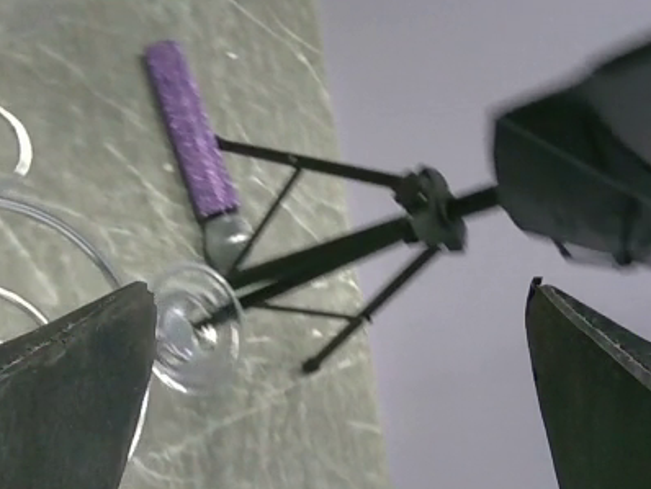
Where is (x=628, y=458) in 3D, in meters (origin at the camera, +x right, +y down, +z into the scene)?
(0.044, 0.031, 0.091)

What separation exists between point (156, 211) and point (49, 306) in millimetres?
141

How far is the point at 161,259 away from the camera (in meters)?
0.627

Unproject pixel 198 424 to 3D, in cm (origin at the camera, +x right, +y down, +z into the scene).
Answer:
(-11.7, 16.7, 61.3)

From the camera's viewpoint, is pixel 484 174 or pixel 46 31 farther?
pixel 484 174

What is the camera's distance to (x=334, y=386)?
0.756 m

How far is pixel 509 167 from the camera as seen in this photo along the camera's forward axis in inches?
8.50

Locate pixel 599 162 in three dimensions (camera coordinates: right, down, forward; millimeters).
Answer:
(110, -33, 250)

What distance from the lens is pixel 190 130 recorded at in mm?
648

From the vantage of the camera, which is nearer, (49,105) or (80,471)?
(80,471)

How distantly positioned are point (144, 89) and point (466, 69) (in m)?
0.368

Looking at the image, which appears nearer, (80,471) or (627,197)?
(80,471)

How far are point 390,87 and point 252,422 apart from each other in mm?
446

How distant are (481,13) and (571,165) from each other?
22.31 inches

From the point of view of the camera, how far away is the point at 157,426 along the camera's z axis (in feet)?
1.913

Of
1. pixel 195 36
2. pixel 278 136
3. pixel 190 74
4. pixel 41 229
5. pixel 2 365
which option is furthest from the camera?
pixel 278 136

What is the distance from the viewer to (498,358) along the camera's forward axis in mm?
709

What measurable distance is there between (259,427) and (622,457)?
1.968 feet

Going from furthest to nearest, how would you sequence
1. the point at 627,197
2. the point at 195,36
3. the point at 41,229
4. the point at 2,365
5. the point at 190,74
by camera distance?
the point at 195,36
the point at 190,74
the point at 41,229
the point at 627,197
the point at 2,365

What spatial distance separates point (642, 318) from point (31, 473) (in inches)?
24.53

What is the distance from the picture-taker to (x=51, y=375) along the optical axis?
104 mm

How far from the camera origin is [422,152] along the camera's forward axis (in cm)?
78.7

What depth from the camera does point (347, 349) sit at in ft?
2.585
